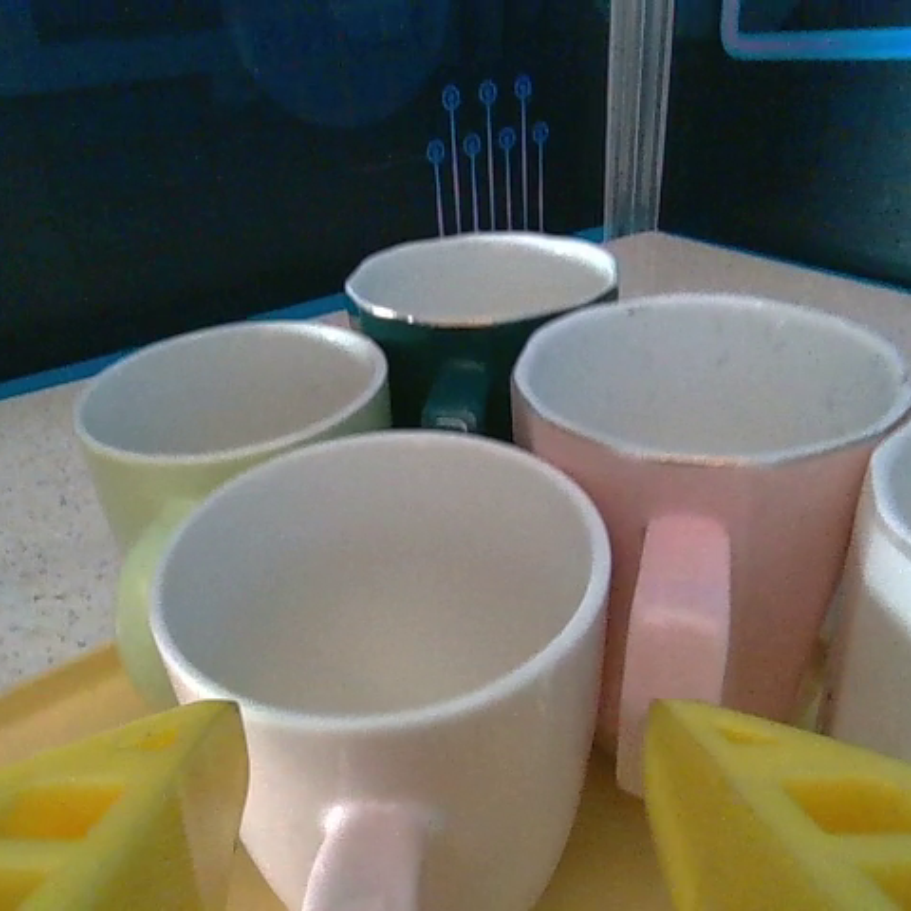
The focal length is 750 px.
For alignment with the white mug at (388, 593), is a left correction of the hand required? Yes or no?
Yes

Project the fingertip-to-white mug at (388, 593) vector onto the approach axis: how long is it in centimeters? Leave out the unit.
7.1

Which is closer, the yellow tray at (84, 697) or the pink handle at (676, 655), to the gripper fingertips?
pink handle

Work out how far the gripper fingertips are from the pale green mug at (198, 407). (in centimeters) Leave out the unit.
15.1

